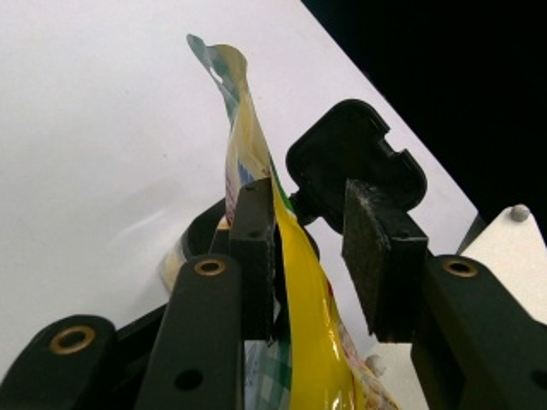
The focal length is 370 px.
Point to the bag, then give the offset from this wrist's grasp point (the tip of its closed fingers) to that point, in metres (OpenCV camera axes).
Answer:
(305, 281), offset (-0.002, 0.017, -0.020)

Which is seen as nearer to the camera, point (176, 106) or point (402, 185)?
point (402, 185)

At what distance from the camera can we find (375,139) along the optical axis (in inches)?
8.13

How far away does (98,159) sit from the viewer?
28.5 cm

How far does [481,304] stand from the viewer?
64 mm

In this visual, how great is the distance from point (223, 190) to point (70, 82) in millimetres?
150

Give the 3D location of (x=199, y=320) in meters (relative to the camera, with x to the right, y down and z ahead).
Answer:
(-0.012, 0.019, 0.060)

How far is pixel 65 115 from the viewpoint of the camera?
0.937 feet

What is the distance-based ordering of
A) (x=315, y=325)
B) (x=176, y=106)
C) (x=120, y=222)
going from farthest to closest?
(x=176, y=106) > (x=120, y=222) > (x=315, y=325)

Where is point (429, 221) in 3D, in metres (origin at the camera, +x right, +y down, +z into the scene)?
(0.184, 0.019, 0.435)

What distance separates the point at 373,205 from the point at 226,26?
0.371 meters

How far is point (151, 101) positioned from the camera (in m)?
0.325

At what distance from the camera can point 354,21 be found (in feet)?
2.127

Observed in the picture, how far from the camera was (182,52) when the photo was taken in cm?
36.1

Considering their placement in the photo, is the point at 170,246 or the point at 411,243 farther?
the point at 170,246

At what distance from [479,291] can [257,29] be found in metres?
0.418

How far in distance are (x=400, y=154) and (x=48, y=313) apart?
0.235 m

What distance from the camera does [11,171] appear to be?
254 millimetres
